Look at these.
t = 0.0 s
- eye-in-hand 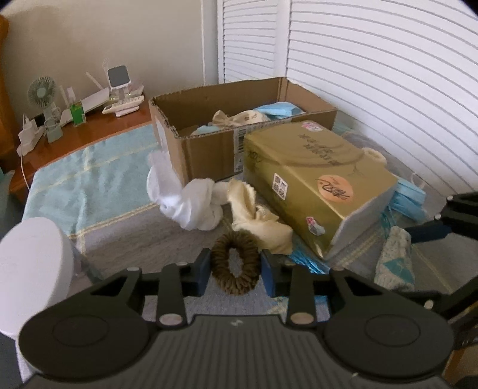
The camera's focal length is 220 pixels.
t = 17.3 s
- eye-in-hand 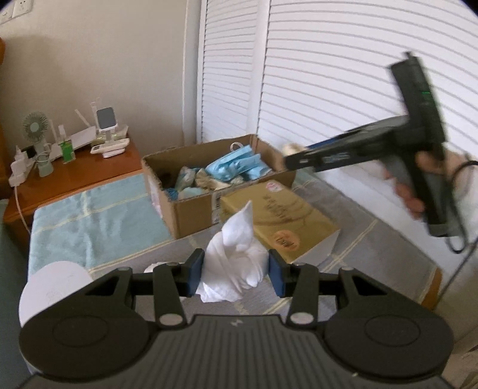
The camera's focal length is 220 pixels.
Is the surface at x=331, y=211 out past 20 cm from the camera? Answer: yes
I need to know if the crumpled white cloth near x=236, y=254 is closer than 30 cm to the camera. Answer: yes
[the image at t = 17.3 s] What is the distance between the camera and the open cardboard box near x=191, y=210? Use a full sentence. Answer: The picture puts the open cardboard box near x=191, y=210 at a depth of 27.8 cm.
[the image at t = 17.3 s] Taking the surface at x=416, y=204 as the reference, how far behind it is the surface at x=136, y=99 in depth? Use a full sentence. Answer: The distance from the camera to the surface at x=136, y=99 exceeds that to the surface at x=416, y=204 by 62.7 cm.
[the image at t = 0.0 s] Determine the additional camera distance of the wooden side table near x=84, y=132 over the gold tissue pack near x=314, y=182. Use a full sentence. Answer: Relative to the gold tissue pack near x=314, y=182, the wooden side table near x=84, y=132 is further back by 34.1 cm.
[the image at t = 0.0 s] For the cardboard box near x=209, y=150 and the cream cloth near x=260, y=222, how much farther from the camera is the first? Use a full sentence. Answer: How much farther the cardboard box near x=209, y=150 is than the cream cloth near x=260, y=222 from the camera: 3.9 cm.
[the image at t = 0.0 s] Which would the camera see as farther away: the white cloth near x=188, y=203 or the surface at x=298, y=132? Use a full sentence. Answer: From the camera's viewpoint, the farther of the white cloth near x=188, y=203 and the surface at x=298, y=132 is the surface at x=298, y=132.
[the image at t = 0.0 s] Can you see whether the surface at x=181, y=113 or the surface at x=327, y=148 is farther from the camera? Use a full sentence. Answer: Depth comparison of the surface at x=181, y=113 and the surface at x=327, y=148: the farther is the surface at x=181, y=113.
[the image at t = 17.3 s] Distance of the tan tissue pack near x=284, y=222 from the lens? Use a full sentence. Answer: The tan tissue pack near x=284, y=222 has a depth from the camera of 25.1 cm.
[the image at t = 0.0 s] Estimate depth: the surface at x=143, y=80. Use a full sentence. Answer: Seen from the camera, the surface at x=143, y=80 lies at a depth of 73.7 cm.
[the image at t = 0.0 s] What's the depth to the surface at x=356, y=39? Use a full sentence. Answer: The surface at x=356, y=39 is at a depth of 27.4 cm.
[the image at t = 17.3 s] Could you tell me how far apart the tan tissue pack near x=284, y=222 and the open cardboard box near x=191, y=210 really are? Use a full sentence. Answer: Measured in 3D, the distance from the tan tissue pack near x=284, y=222 to the open cardboard box near x=191, y=210 is 11.5 cm.
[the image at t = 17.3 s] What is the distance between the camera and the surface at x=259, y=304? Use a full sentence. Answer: Seen from the camera, the surface at x=259, y=304 lies at a depth of 22.8 cm.
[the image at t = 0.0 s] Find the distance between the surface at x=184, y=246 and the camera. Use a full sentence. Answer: The picture puts the surface at x=184, y=246 at a depth of 19.0 cm.
